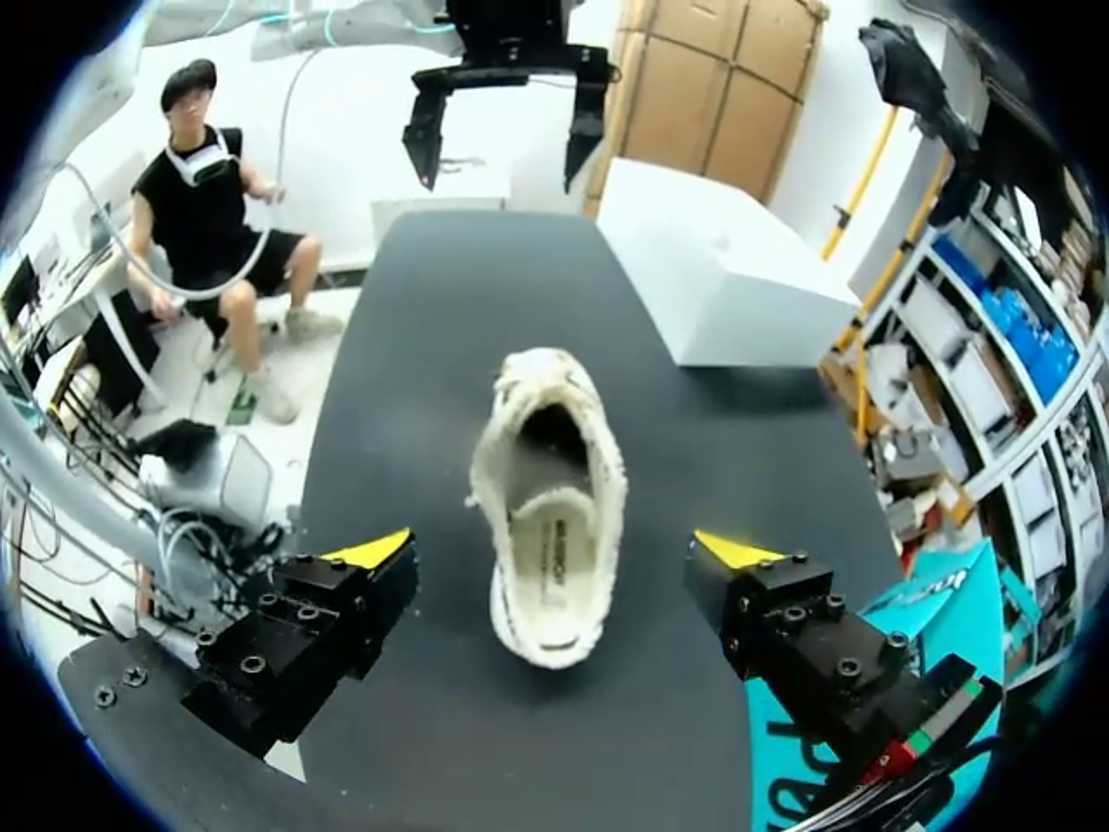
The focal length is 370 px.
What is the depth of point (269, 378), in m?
1.053
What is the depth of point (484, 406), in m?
0.344
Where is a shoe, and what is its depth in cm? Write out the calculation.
Location: (548, 484)
Edge pixels: (470, 499), (623, 517)
Apparent size = √((623 - 470)² + (517 - 499)²) = 154 px
Real size ≈ 8.9 cm
Depth = focal length × real size / apparent size = 370 × 8.9 / 154 = 21.4 cm
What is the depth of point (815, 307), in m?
0.371
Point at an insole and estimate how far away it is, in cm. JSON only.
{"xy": [551, 541], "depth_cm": 24.8}
